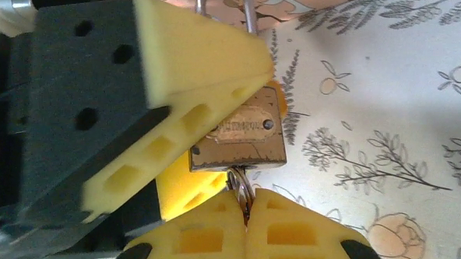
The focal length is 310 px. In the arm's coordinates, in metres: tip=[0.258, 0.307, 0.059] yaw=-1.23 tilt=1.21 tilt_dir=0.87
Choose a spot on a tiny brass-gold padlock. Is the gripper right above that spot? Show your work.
Tiny brass-gold padlock: pixel (245, 140)
Going straight down, the gripper lands at: (245, 208)
Offset right in the image: about 0.011 m
Offset up in the image: about 0.017 m
Image right, in the arm's axes = (cos(yaw), sin(yaw)) = (cos(-1.23), sin(-1.23)) = (0.334, -0.942)
Image up, in the arm's axes = (-sin(yaw), cos(yaw)) = (0.942, 0.334)
Move = offset right * image right + offset up * image up = 0.011 * (0.334, -0.942) + 0.017 * (0.942, 0.334) = (0.020, -0.005) m
New position = tip + move = (0.258, 0.307) + (0.020, -0.005) = (0.278, 0.302) m
Length of the move = sqrt(0.020^2 + (-0.005)^2) = 0.021 m
Lined up (within 0.02 m)? 0.021 >= 0.02, so no
